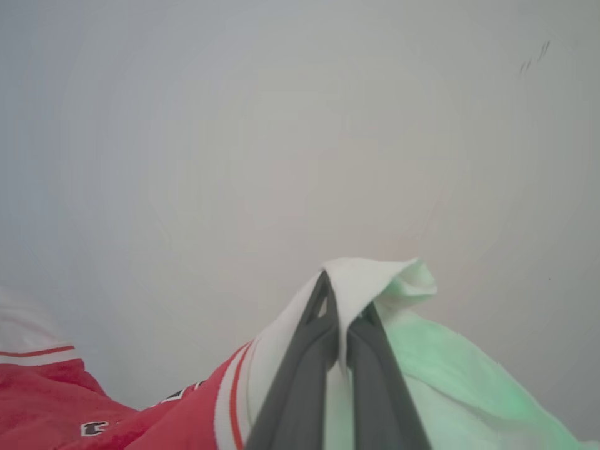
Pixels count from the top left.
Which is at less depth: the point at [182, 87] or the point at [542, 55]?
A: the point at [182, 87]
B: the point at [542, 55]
B
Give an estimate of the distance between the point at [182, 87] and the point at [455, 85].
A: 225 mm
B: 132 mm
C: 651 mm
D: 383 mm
D
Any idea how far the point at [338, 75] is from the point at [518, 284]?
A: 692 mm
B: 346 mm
B
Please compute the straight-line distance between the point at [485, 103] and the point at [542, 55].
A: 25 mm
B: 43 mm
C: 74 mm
C
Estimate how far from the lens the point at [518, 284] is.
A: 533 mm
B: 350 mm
B
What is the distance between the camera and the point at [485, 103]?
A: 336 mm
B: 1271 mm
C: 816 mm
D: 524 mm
A
